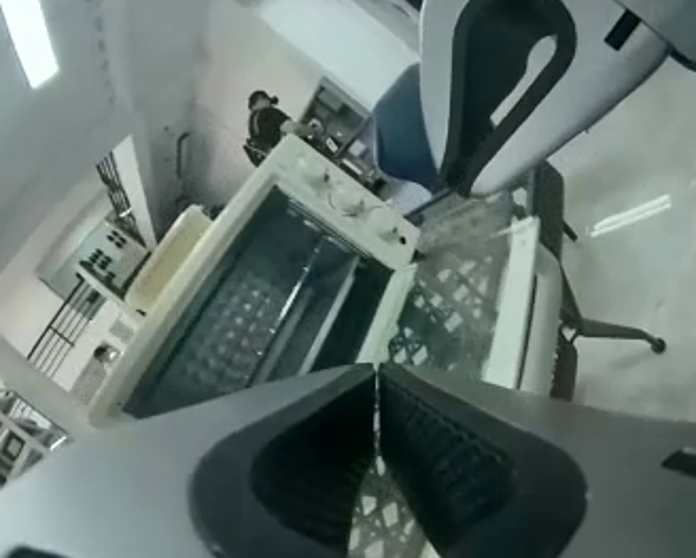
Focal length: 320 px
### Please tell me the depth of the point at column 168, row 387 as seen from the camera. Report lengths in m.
0.35 m

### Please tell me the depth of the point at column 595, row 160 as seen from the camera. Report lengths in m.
1.06 m

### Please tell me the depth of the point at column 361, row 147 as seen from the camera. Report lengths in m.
2.95 m

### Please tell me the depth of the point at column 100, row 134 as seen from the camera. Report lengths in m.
2.53 m

